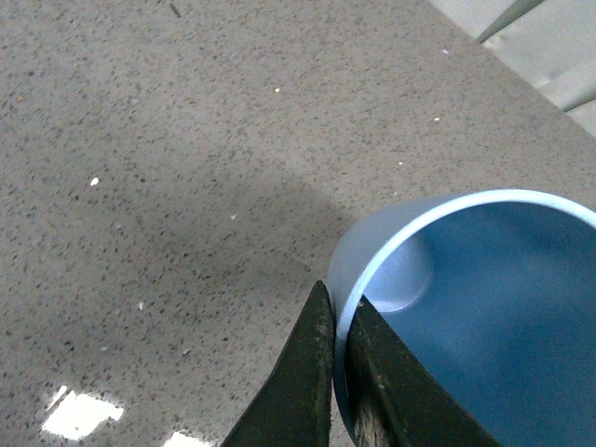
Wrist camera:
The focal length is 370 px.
### Compare the depth of the point at <480, 156> and the point at <272, 90>; which is closer to the camera?
The point at <272, 90>, I think.

### Compare the depth of the point at <66, 264> and the point at <561, 171>; which is closer to the camera?
The point at <66, 264>, I think.

### Compare the depth of the point at <524, 55> and the point at <503, 429>; which is closer to the camera?
The point at <503, 429>, I think.

### Looking at this photo, what's the depth of the point at <426, 307> (mm)? A rough figure will do.
I'd estimate 168 millimetres.

### Give an estimate of the distance between the point at <524, 55> and the point at <426, 307>. In mm, please. A rough figure will do.
331 millimetres or so.

### Estimate, in the real 3D scene, the distance from the point at <272, 90> to the point at <66, 264>. In mm, please. A rough figure will do.
Approximately 172 millimetres.

